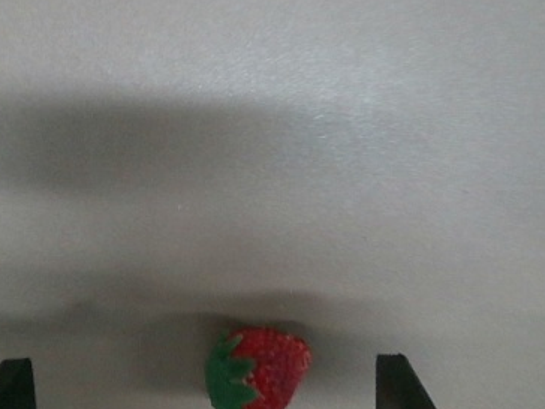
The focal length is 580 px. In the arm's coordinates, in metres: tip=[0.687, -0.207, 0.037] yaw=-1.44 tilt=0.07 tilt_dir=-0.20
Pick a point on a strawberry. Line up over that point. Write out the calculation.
Strawberry: at (256, 367)
Where the gripper would land: (210, 319)
Gap right in the image ≈ 0.016 m
Gap up in the image ≈ -0.010 m
Image right, in the arm's axes = (cos(yaw), sin(yaw)) = (cos(-1.44), sin(-1.44)) = (0.130, -0.991)
Image up, in the arm's axes = (-sin(yaw), cos(yaw)) = (0.991, 0.130)
Move = gap right · image right + gap up · image up = 0.016 · (0.130, -0.991) + (-0.010) · (0.991, 0.130) = (-0.008, -0.017) m
Target = tip + move = (0.687, -0.207) + (-0.008, -0.017) = (0.679, -0.224) m
Length of the move = √((-0.008)² + (-0.017)²) = 0.019 m
Lined up before moving (within 0.02 m)? 0.019 < 0.02, so yes
